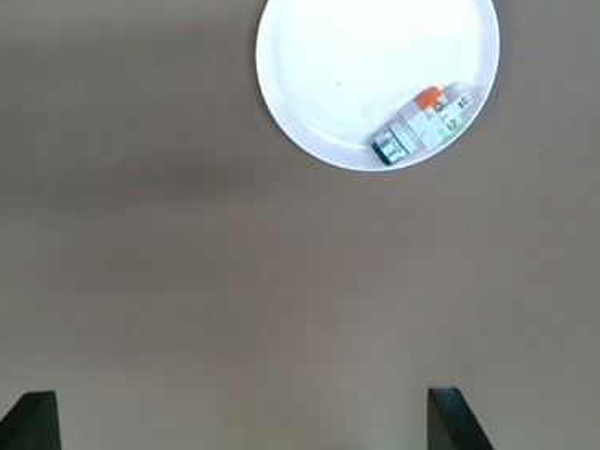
Estimate the camera's range to pixel (155, 268). Give it in mm.
560 millimetres
Estimate the camera's range to pixel (307, 141). Give it in mm.
501 millimetres
Estimate the camera's range to pixel (347, 302). Give it in mm.
578 millimetres
Estimate the camera's range to pixel (87, 18). Give it in mm.
467 millimetres
Estimate the camera's range to pixel (286, 71). Give it in mm.
481 millimetres
Estimate the camera's range to pixel (34, 352). Give it in mm.
596 millimetres
Find the depth of pixel (583, 137). Give it in mm.
515 millimetres
